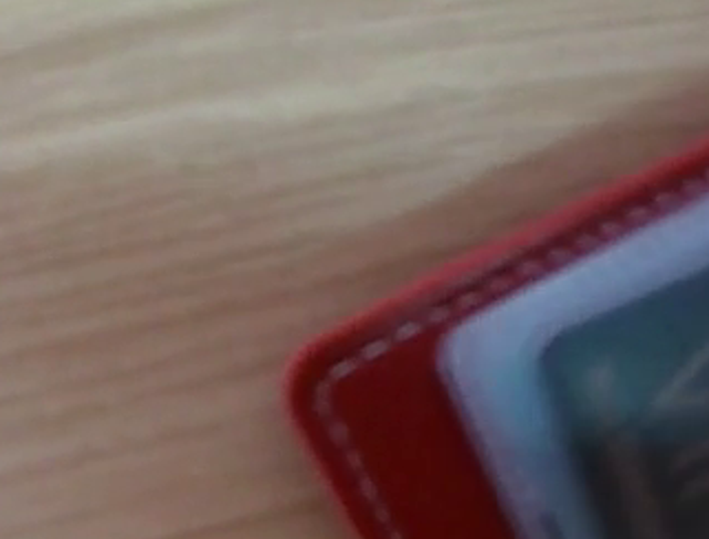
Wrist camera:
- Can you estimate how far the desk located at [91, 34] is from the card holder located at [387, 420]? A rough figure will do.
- Roughly 43 millimetres.
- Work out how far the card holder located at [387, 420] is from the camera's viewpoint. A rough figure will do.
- Maybe 83 millimetres.
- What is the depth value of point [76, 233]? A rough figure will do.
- 77 millimetres from the camera.
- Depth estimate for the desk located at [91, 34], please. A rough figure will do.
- The camera is 75 millimetres from the desk located at [91, 34].
